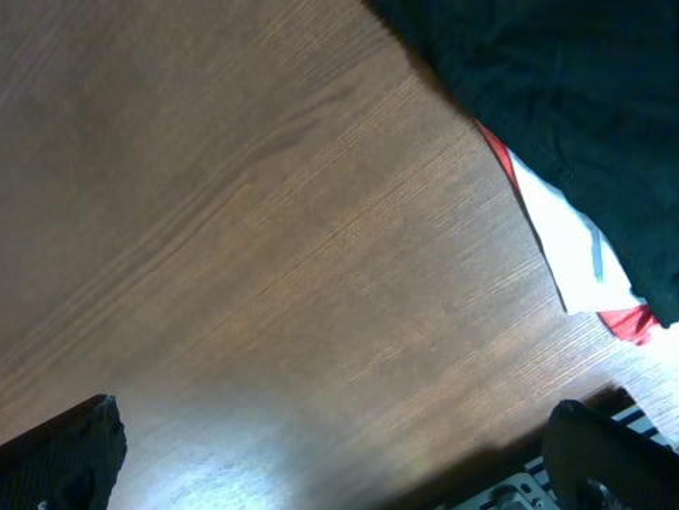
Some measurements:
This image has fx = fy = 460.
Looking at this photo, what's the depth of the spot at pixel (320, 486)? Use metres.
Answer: around 0.438 m
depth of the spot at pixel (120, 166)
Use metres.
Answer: around 0.366 m
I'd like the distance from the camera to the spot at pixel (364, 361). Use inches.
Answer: around 15.5 in
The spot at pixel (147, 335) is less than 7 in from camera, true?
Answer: nope
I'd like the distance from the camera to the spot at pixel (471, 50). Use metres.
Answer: around 0.294 m
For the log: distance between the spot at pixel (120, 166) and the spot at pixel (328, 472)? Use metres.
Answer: around 0.329 m
